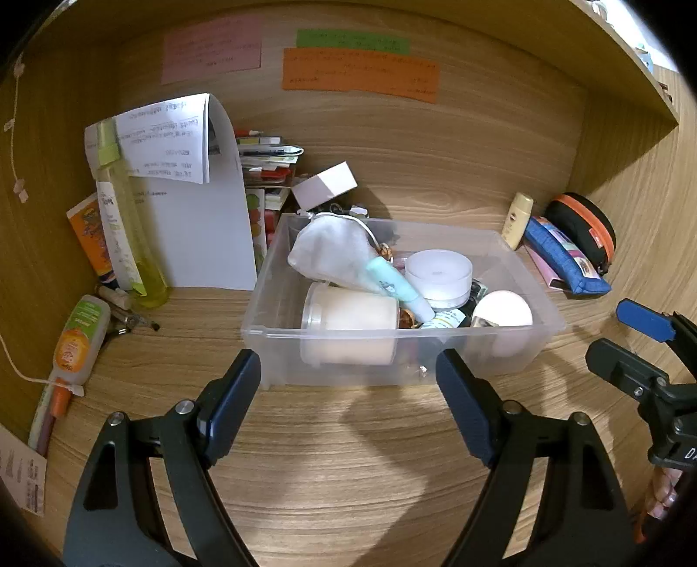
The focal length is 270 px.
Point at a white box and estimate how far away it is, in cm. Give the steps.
Pixel: (325, 183)
Edges: (296, 200), (352, 173)
Span in the image = sqrt((352 - 296)^2 + (200 - 173)^2) = 62 px
Actual span ≈ 7.1 cm
Depth = focal length * actual span / span in the image = 270 * 7.1 / 62 = 30.9 cm
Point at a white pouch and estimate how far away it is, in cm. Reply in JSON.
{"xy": [331, 249], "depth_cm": 20.1}
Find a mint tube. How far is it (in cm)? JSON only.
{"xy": [399, 288], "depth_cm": 20.7}
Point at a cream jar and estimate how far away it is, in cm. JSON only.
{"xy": [353, 321], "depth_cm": 18.3}
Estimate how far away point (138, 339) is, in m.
0.221
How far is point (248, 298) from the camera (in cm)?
28.7
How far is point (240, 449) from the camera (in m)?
0.161
